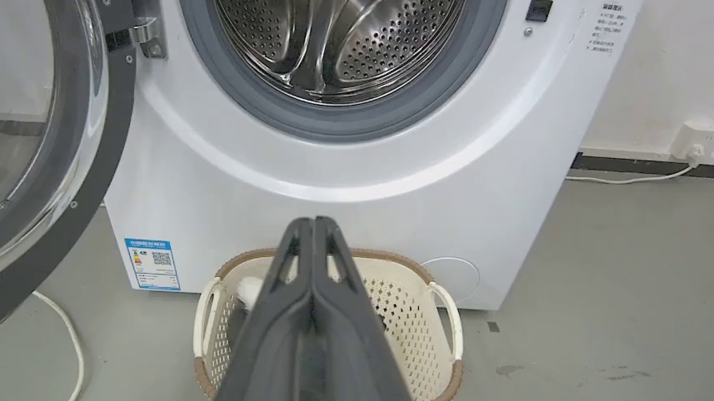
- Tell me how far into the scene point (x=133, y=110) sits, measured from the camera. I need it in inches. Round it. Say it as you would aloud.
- Eighteen inches.
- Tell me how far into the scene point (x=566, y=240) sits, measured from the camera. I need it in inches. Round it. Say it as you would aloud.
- Thirty-six inches.
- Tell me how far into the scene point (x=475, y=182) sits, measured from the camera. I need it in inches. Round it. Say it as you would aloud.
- Twenty-one inches.
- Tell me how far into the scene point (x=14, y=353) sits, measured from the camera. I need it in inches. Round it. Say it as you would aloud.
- Twenty-two inches.
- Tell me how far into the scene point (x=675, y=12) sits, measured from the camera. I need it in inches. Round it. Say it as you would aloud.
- Thirty-seven inches.
